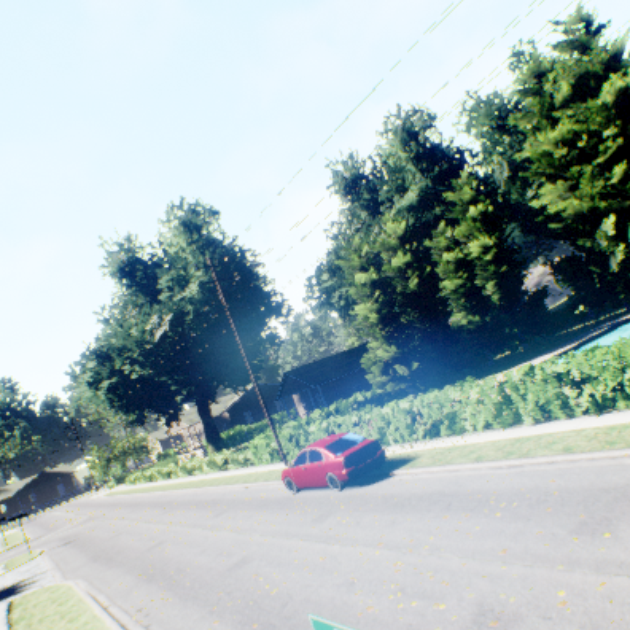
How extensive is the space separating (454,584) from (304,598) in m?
2.95

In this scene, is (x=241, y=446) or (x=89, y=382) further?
(x=241, y=446)

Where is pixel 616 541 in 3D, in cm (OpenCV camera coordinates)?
(426, 322, 685)

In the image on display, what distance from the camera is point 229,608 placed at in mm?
9672

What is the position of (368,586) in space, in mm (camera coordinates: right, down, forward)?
(923, 4711, 8346)

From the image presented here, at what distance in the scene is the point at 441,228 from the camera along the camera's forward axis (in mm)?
43338

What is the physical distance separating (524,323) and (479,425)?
29.6 meters

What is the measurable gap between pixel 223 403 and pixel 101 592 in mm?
54802

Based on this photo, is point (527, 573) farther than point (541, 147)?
No

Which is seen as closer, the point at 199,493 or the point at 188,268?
the point at 199,493

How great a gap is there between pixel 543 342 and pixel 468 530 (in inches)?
1549

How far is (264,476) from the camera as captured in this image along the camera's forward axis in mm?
25657

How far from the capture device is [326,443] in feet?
56.4

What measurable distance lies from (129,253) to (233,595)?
42.8 metres

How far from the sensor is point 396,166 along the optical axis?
5755 cm

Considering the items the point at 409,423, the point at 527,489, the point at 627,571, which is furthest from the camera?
the point at 409,423

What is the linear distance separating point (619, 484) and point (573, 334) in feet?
118

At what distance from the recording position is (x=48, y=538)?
36.1m

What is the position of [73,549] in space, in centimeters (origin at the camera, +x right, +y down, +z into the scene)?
(-1262, 1236, 2562)

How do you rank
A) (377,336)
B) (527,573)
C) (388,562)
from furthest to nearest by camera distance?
(377,336)
(388,562)
(527,573)

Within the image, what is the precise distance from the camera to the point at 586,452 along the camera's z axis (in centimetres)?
1083

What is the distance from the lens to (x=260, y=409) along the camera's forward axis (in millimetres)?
68802

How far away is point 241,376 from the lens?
43635mm
